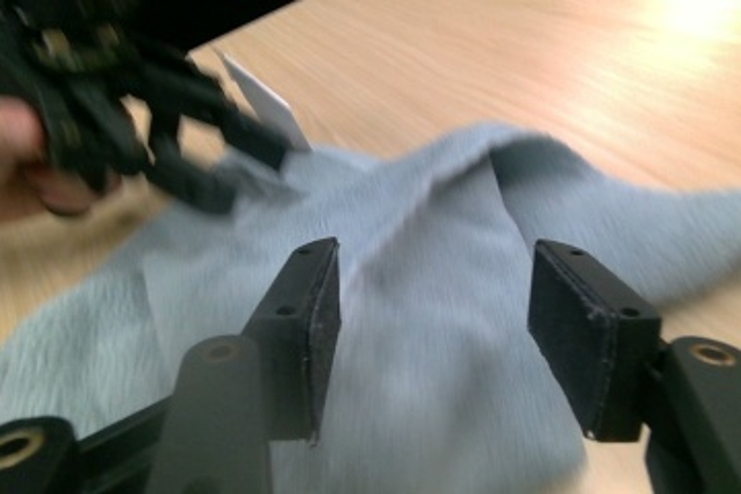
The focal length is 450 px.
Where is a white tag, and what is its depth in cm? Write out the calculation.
Pixel: (270, 108)
Edges: (223, 61), (310, 148)
Apparent size = sqrt((310 - 223)**2 + (148 - 61)**2) = 123 px
True size ~ 8.0 cm
Depth = focal length * true size / apparent size = 450 * 8.0 / 123 = 29.3 cm
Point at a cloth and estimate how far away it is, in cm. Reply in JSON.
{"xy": [449, 420], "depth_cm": 17.1}
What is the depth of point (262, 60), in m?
0.422
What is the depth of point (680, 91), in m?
0.281
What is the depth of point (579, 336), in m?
0.079
